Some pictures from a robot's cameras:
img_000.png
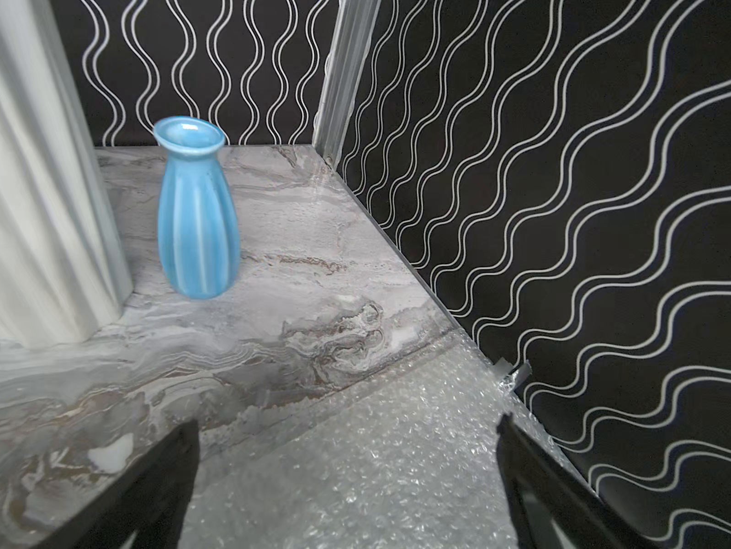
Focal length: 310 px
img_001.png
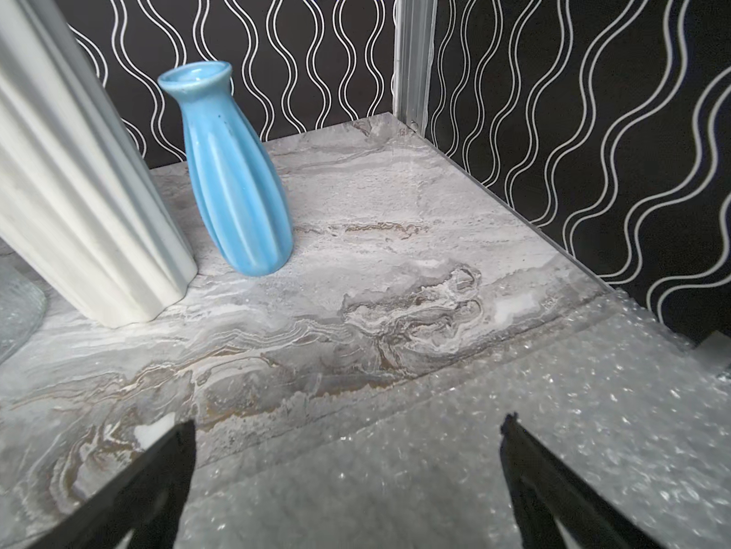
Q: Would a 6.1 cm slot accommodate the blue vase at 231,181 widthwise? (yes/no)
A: yes
